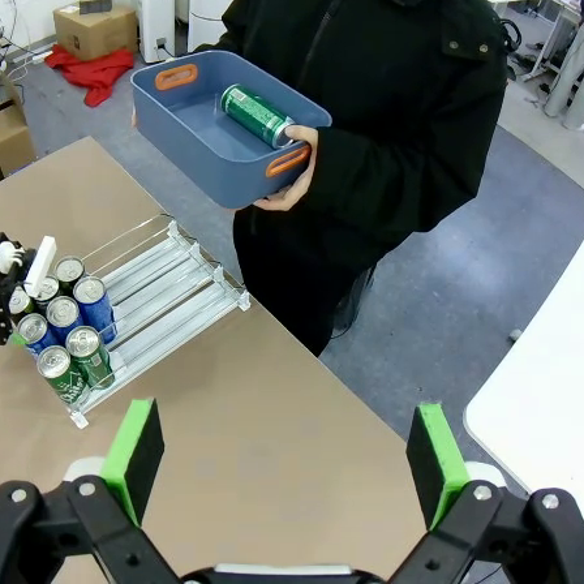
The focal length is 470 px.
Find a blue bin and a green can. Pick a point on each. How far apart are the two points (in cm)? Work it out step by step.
Blue bin: at (179, 134), depth: about 60.0 cm
Green can: at (248, 108), depth: about 69.2 cm
Gap across the image: about 11.1 cm
Depth gap = 69.2 - 60.0 = 9.2 cm
Distance = sqrt(gap across the image^2 + depth gap^2) = sqrt(11.1^2 + 9.2^2) = 14.4 cm
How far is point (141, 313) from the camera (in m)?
0.836
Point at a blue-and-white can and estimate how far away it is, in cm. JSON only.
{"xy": [89, 291], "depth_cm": 69.7}
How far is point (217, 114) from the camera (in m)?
0.756
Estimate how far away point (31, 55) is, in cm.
292.4
